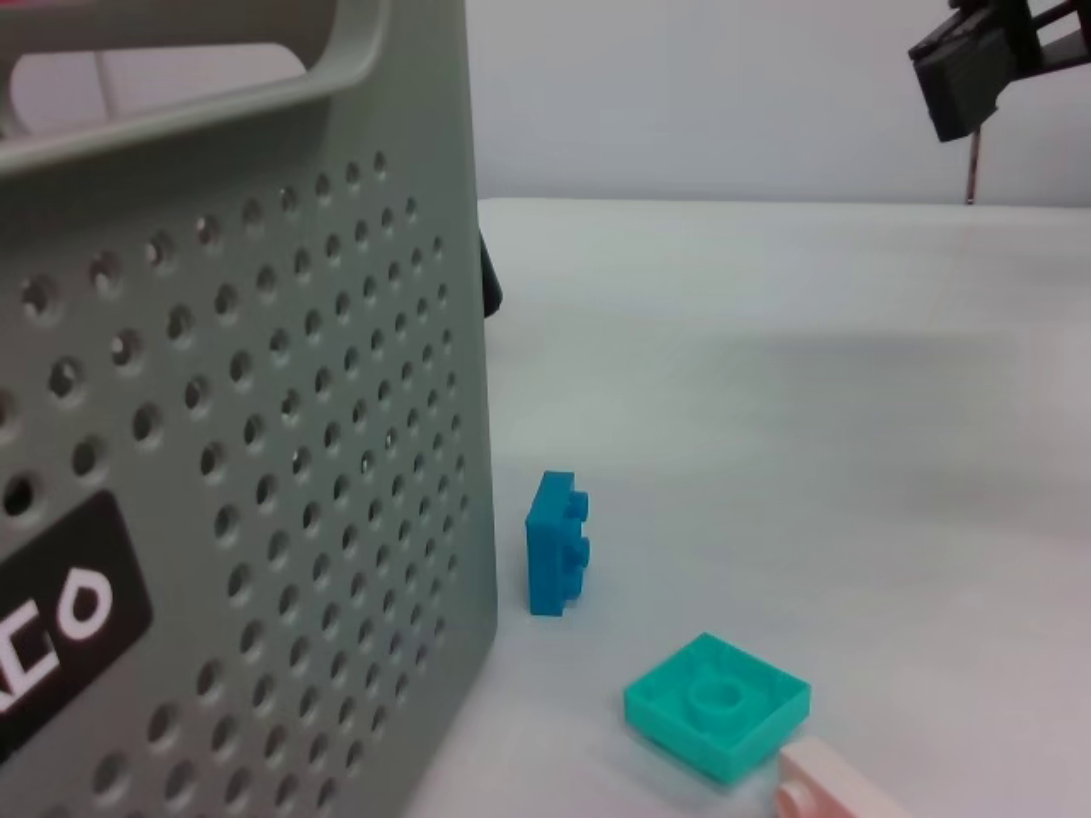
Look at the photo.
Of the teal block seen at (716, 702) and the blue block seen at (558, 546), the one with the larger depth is the blue block.
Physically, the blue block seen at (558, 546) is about 43 millimetres in length.
